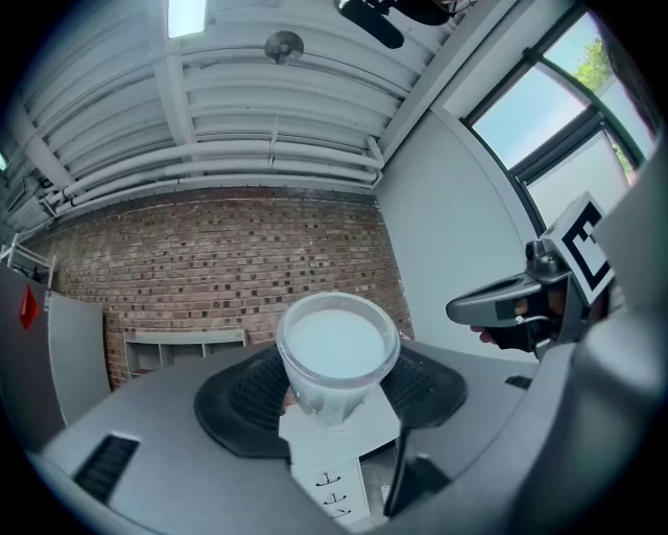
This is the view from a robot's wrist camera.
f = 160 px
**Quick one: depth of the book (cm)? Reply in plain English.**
I can't tell, because I don't see any book.

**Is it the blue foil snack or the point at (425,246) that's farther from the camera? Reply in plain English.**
I don't see a blue foil snack.

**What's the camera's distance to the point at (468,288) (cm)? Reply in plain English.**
The camera sees the point at (468,288) at a depth of 95.3 centimetres.

